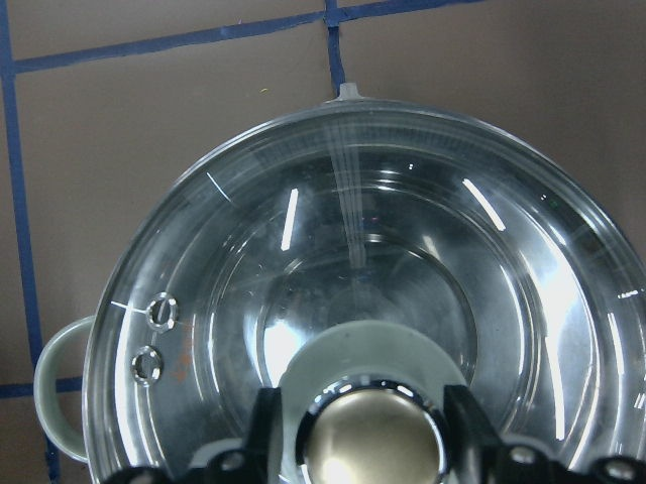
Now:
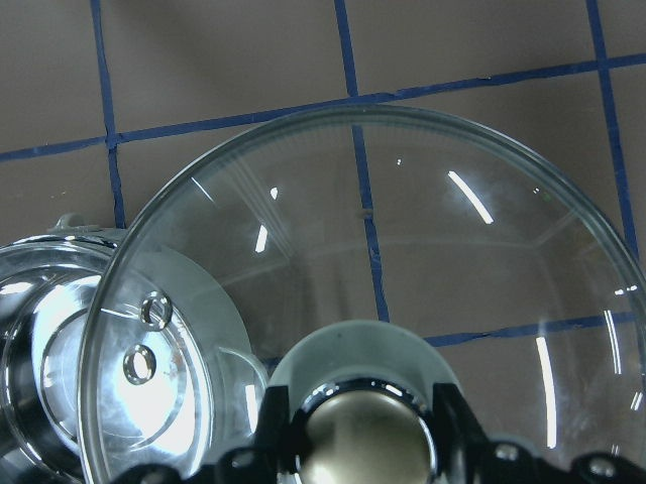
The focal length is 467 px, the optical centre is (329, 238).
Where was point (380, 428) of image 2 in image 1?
moved
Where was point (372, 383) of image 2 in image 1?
moved
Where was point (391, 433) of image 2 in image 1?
moved
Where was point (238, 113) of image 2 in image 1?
out of view
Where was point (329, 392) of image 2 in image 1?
moved
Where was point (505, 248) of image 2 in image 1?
out of view
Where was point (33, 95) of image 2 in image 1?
out of view
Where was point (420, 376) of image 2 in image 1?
moved
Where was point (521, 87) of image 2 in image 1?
out of view
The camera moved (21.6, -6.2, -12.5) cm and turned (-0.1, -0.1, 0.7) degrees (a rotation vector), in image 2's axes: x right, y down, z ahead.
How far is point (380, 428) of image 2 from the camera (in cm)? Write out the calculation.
In image 1: it moved, so can't triangulate
Estimated depth ~ 13.5 cm
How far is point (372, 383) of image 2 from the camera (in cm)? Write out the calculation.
In image 1: it moved, so can't triangulate
Estimated depth ~ 14.0 cm
